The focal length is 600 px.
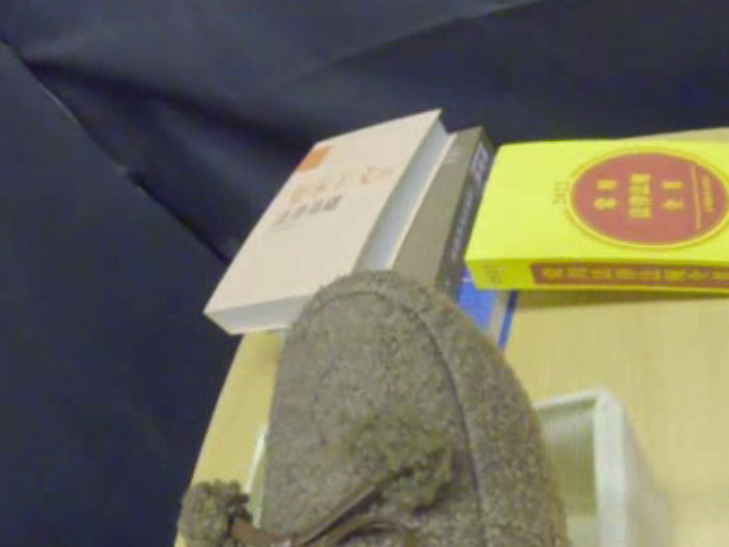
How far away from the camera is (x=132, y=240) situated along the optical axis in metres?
0.94

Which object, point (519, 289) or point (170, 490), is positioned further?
point (170, 490)

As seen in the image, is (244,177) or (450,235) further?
(244,177)

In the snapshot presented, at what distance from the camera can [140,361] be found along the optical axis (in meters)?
0.93

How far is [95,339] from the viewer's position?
2.866ft

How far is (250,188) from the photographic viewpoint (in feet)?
3.14

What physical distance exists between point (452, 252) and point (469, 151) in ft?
0.56

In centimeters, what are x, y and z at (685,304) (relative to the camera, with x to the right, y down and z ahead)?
(24.7, 1.9, 42.2)

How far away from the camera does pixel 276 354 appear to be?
2.030ft

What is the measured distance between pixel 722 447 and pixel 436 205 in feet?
1.15

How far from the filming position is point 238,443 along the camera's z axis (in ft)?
1.78

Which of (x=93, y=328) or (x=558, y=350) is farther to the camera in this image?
(x=93, y=328)

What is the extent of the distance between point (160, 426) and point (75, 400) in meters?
0.17

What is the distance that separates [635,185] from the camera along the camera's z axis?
46.6 centimetres

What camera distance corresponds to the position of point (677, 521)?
29.4 centimetres

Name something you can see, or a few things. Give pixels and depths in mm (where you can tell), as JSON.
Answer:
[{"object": "brown woolly shoe", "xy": [410, 493]}, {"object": "yellow book", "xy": [651, 214], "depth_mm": 434}, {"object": "white storage box", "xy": [627, 533]}]

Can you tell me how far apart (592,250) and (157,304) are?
0.75 m

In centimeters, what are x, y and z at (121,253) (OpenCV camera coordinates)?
(-40.1, -6.2, 92.4)
